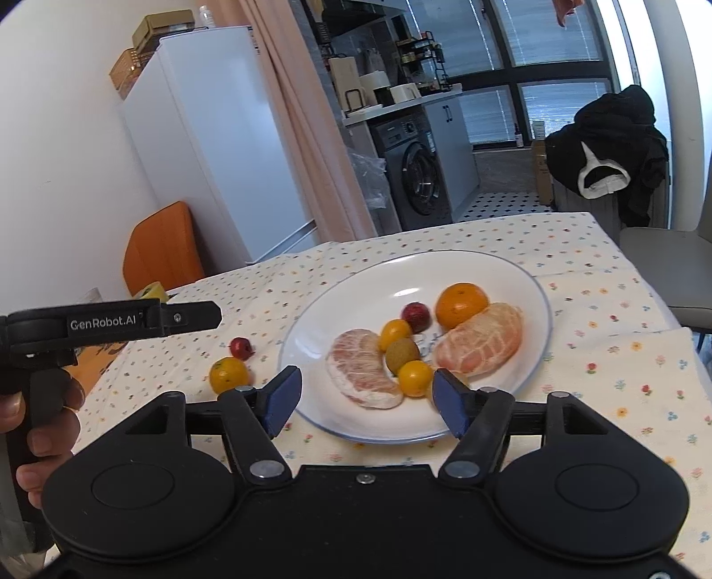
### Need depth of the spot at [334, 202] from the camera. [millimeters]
Maybe 1260 millimeters.

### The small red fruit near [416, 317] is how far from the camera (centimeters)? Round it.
It's about 27 centimeters away.

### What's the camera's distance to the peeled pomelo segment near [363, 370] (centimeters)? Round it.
Depth: 24 centimeters.

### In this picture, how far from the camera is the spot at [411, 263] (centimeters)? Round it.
That's 32 centimeters.

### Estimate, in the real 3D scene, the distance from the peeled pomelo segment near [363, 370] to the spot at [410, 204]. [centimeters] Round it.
approx 164 centimeters

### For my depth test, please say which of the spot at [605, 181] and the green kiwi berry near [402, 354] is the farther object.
The spot at [605, 181] is further.

